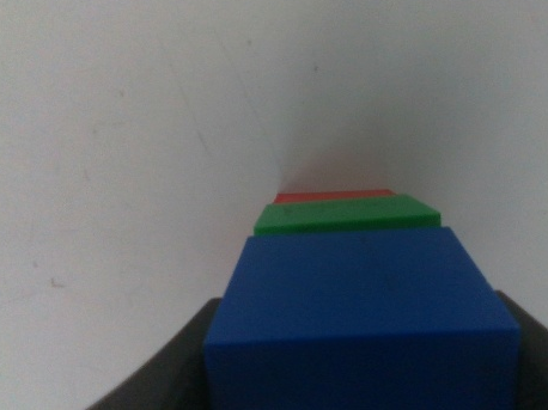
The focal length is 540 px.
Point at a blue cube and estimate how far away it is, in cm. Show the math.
Position in the image: (363, 324)
Opposite edges: (214, 319), (512, 319)
Apparent size = 512 − 214 = 298 px
Real size ≈ 5.5 cm
Distance = focal length × real size ÷ apparent size = 540 × 5.5 ÷ 298 = 10.0 cm
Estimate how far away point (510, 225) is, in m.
0.245
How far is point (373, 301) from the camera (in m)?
0.107
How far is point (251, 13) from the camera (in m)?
0.226
